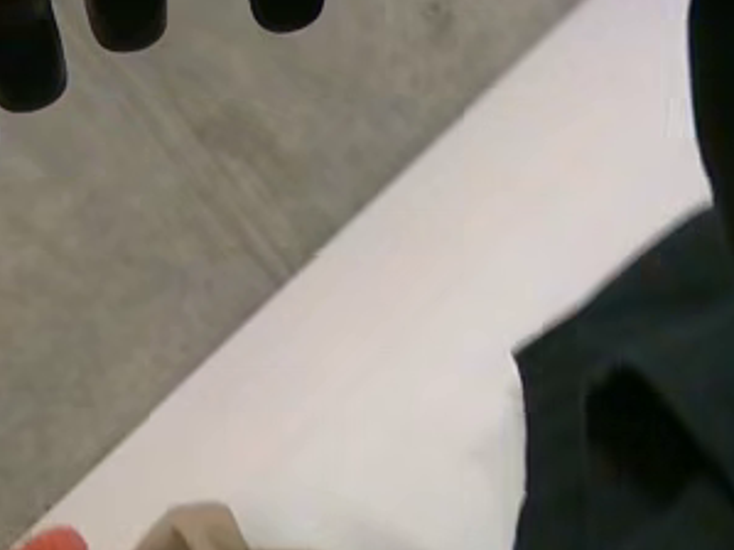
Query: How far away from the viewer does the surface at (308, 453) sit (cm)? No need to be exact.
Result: 48 cm
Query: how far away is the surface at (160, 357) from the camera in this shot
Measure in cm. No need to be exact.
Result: 64 cm
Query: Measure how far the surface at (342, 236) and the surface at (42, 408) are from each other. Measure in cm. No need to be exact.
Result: 24 cm
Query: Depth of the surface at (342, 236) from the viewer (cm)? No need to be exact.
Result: 69 cm
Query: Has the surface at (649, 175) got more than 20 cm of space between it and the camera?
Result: yes
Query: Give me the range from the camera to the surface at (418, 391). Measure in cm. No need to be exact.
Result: 47 cm
